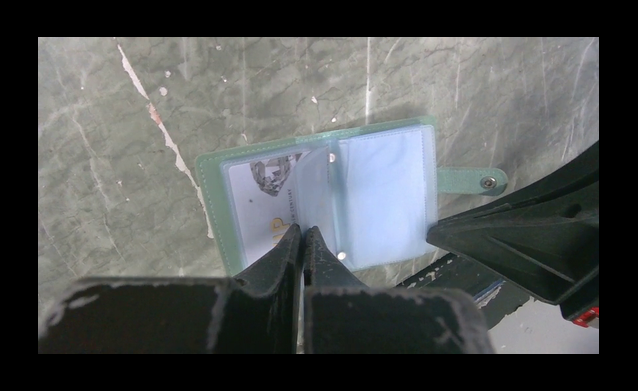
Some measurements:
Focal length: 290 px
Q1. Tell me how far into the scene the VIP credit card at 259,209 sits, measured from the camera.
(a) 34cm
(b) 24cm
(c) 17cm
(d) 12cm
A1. (c) 17cm

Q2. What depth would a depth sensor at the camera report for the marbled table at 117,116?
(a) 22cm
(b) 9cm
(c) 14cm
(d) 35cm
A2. (c) 14cm

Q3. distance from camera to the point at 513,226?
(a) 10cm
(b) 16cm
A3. (b) 16cm

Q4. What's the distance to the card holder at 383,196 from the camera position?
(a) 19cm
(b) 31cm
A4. (a) 19cm

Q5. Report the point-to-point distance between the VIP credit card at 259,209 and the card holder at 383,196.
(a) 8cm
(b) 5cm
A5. (a) 8cm

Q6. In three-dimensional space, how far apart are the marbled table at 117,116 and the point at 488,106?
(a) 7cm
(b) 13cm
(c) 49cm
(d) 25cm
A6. (d) 25cm

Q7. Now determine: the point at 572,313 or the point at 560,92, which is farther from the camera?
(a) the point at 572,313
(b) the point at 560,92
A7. (b) the point at 560,92

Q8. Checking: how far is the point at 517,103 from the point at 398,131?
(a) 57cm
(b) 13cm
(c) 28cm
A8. (b) 13cm

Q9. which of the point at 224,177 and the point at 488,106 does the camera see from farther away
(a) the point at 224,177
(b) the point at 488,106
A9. (b) the point at 488,106

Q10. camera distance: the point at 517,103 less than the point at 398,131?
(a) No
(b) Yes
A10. (a) No

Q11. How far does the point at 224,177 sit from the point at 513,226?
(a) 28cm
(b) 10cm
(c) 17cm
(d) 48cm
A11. (c) 17cm

